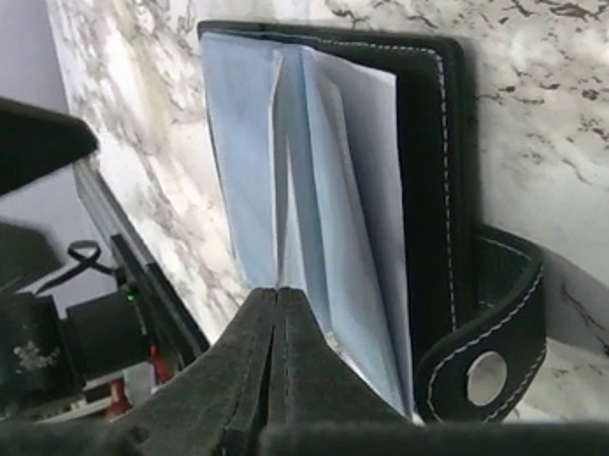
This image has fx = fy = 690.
Need depth of the spot at pixel [186, 79] from the camera.
Roughly 31.9 cm.
Compare the spot at pixel [541, 71] with the spot at pixel [125, 214]: which one is closer to the camera?
The spot at pixel [541, 71].
Quick one: depth of the spot at pixel [302, 320]?
Roughly 11.8 cm.
Judging by depth only, is the spot at pixel [536, 153] nearer to the viewer than the spot at pixel [436, 313]?
Yes.
